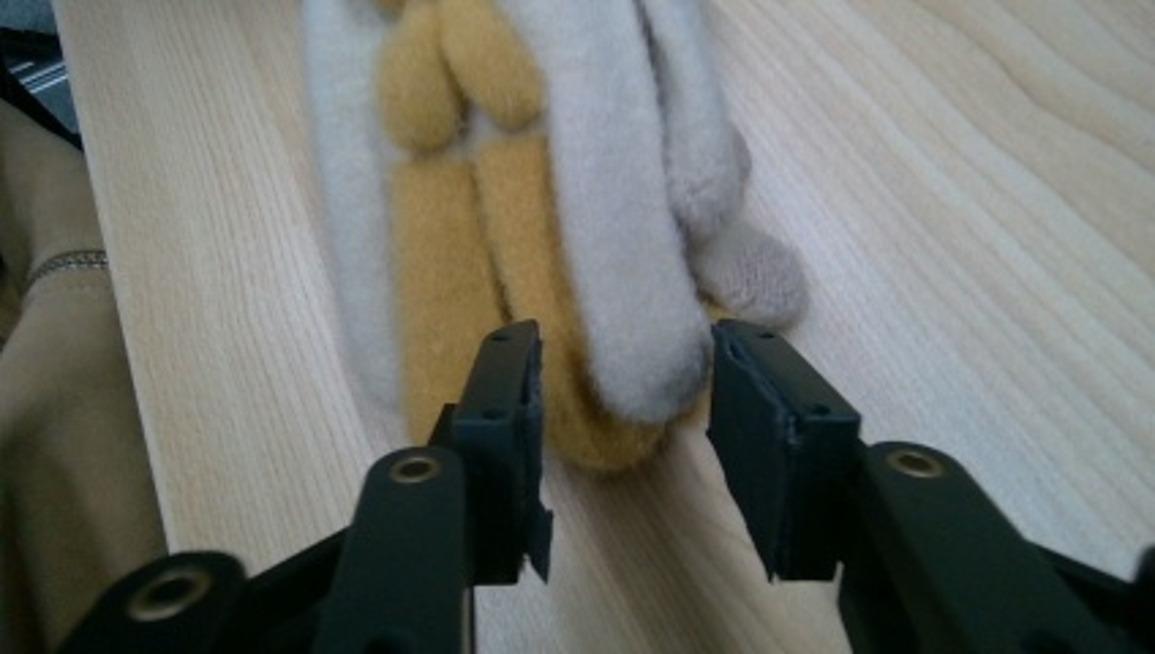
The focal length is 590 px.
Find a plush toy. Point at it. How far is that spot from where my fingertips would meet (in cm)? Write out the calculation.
Where the fingertips would meet: pixel (623, 361), depth ≈ 11.2 cm
Plush toy: pixel (527, 137), depth ≈ 13.3 cm
Forward = object depth - fingertip depth = 13.3 - 11.2 = 2.1 cm
Right of the fingertips ≈ -2.0 cm
Down from the fingertips ≈ -4.9 cm
Distance = √(forward² + right² + down²) = √(2.1² + (-2.0)² + (-4.9)²) = 5.7 cm
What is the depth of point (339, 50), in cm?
15.1
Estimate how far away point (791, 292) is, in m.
0.133
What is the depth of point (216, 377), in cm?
14.5
